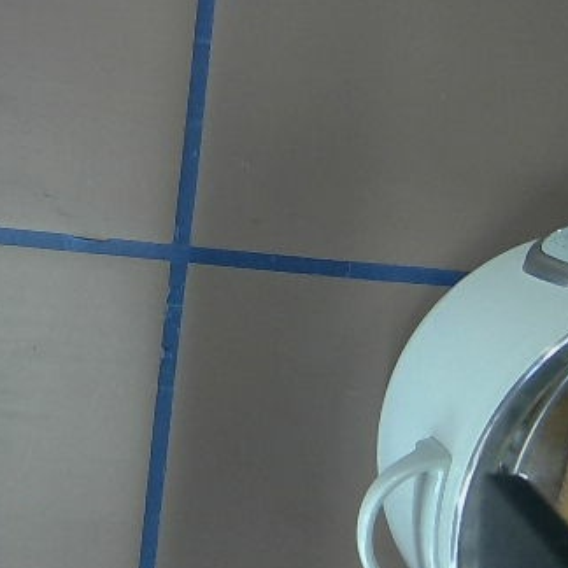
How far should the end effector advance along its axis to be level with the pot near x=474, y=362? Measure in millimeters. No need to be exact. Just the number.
216

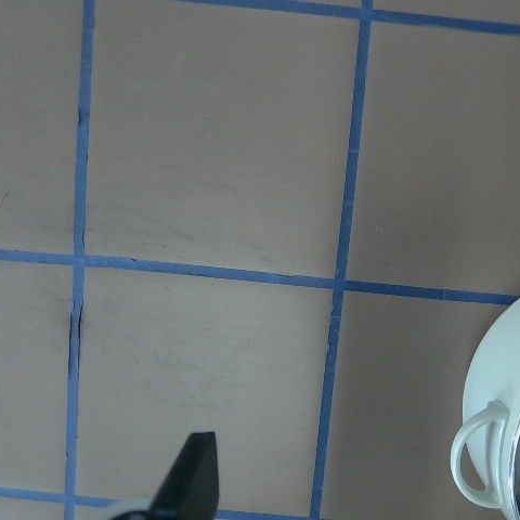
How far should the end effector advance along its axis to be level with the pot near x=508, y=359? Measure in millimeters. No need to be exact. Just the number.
224

